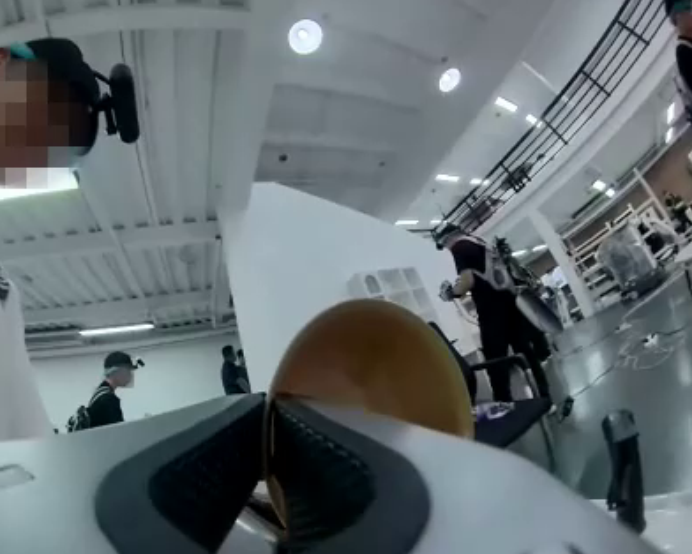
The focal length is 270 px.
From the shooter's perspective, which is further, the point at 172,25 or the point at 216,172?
the point at 216,172

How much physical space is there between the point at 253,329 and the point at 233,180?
3.835 ft

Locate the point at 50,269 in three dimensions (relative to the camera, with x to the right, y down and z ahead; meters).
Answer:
(-3.381, -0.049, 1.893)

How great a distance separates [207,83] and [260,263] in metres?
1.387

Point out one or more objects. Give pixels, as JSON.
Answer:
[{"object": "bowl", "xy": [396, 360]}]

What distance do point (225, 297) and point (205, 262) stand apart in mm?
784

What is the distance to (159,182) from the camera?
5.768 feet

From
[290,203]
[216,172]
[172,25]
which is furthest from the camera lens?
[290,203]

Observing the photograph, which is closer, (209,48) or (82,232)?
(209,48)

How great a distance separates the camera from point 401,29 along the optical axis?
3.946 m

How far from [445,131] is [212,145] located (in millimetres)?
6568

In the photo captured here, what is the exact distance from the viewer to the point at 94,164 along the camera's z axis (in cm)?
129.3

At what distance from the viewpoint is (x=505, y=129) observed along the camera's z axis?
704.1cm

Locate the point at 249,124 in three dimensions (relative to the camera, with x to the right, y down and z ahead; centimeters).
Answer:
(-57.8, -99.4, 148.1)

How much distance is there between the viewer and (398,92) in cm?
528.3

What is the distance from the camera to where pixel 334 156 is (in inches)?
247.53

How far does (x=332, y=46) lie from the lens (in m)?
3.809

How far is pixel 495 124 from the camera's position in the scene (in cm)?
668.9
